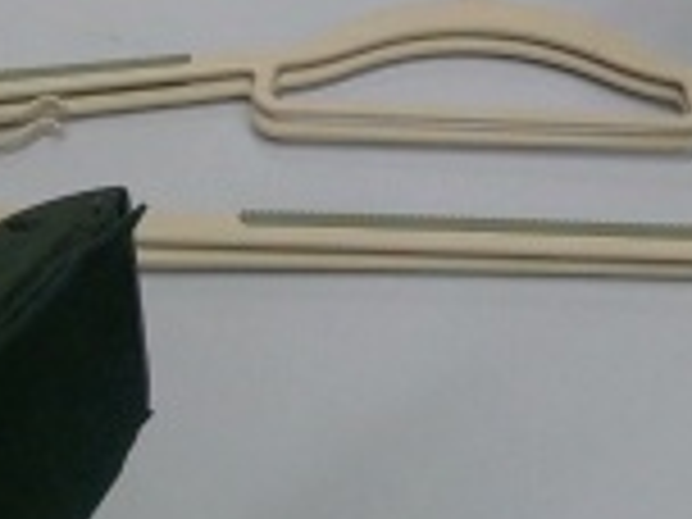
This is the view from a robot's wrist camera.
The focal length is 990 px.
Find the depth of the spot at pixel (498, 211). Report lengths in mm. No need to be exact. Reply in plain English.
It's about 306 mm away.

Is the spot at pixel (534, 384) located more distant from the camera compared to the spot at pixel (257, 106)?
no

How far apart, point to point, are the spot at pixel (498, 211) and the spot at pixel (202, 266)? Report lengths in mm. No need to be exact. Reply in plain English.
That's roughly 91 mm.

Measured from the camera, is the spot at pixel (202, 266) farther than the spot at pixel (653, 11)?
no

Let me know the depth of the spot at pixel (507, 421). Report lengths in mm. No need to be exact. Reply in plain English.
The camera is 255 mm from the spot at pixel (507, 421).

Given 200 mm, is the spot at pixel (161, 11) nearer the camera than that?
no

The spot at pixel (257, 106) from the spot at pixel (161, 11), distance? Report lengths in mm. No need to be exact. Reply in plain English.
About 72 mm apart.

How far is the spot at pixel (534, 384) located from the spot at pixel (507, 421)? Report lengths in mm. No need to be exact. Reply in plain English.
It comes to 14 mm.

